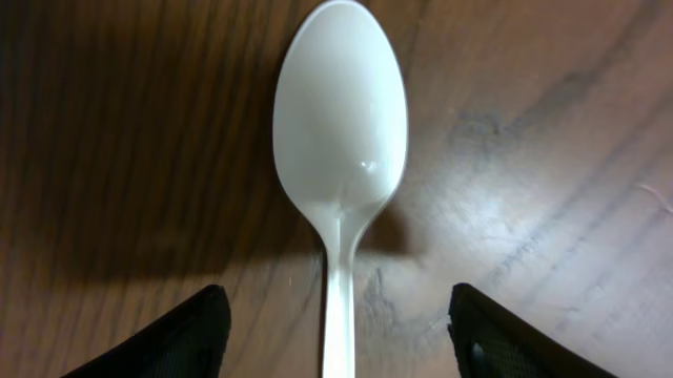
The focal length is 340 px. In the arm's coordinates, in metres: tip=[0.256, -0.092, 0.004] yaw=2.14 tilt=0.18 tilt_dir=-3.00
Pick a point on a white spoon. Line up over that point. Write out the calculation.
White spoon: at (340, 108)
Where the gripper would land: (328, 276)
Gap right in the picture ≈ 0.002 m
Gap up in the picture ≈ 0.055 m
Picture right, in the arm's axes = (cos(yaw), sin(yaw)) = (cos(2.14), sin(2.14)) = (-0.539, 0.842)
Picture up, in the arm's axes = (-sin(yaw), cos(yaw)) = (-0.842, -0.539)
Move = gap right × picture right + gap up × picture up = 0.002 × (-0.539, 0.842) + 0.055 × (-0.842, -0.539) = (-0.047, -0.028) m
Goal = tip + move = (0.256, -0.092) + (-0.047, -0.028) = (0.209, -0.120) m
Length of the move = √((-0.047)² + (-0.028)²) = 0.055 m
Lined up already (within 0.02 m)? 0.055 ≥ 0.02, so no
